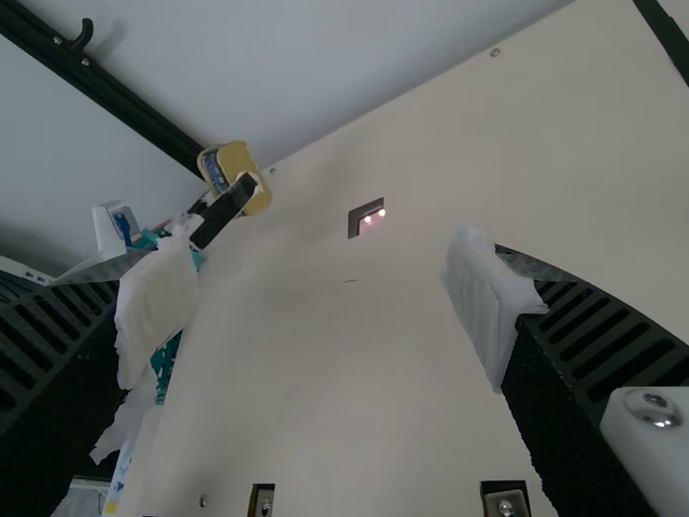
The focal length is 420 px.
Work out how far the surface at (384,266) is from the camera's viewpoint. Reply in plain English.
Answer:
The surface at (384,266) lies at roughly 21.7 inches from the camera.
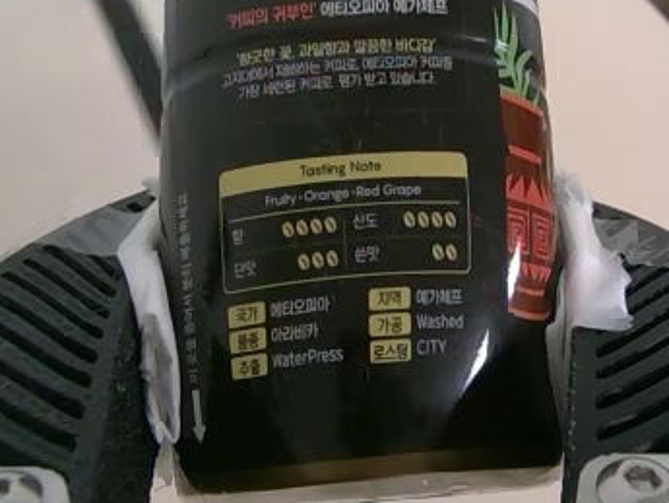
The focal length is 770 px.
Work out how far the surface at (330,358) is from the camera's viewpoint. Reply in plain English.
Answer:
The surface at (330,358) lies at roughly 3.7 inches from the camera.
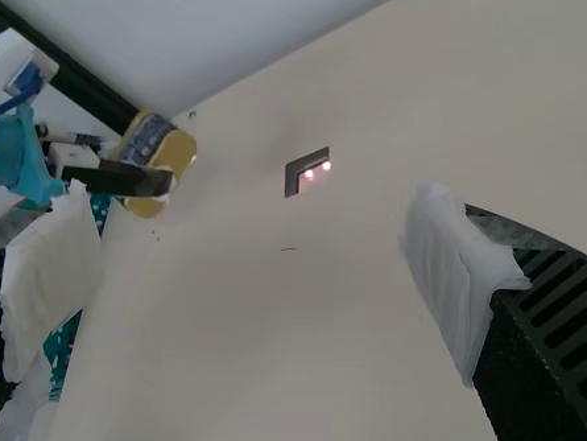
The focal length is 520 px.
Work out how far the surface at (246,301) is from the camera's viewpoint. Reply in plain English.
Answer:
The surface at (246,301) lies at roughly 22.6 inches from the camera.
